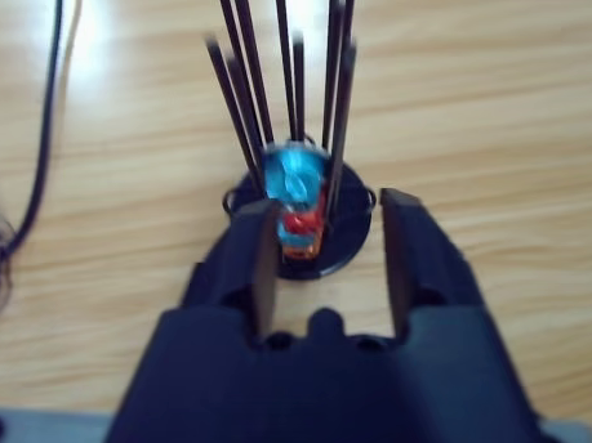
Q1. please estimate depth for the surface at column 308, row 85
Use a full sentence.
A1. The depth of the surface at column 308, row 85 is 34.9 cm.

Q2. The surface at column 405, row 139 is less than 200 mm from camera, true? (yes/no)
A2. no

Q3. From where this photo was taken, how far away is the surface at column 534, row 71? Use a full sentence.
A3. The camera sees the surface at column 534, row 71 at a depth of 35.1 cm.

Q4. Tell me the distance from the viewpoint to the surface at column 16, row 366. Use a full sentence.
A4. The range from the camera to the surface at column 16, row 366 is 27.5 cm.

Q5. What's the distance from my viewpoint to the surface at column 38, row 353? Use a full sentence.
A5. In camera coordinates, the surface at column 38, row 353 has a depth of 27.7 cm.

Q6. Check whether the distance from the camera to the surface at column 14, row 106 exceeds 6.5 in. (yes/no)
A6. yes

